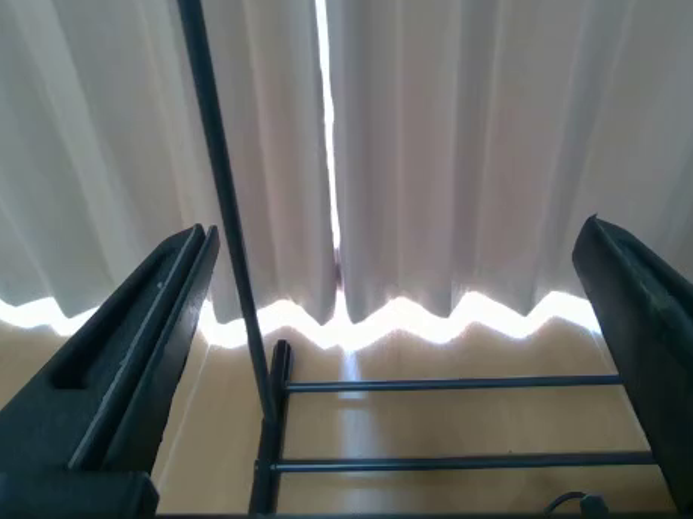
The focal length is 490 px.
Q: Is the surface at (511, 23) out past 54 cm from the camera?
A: Yes
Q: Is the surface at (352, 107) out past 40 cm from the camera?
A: Yes
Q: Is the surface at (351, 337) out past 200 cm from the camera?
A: No
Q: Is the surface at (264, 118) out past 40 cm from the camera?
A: Yes
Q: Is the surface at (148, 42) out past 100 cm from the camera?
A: No
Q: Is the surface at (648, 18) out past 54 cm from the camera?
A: Yes
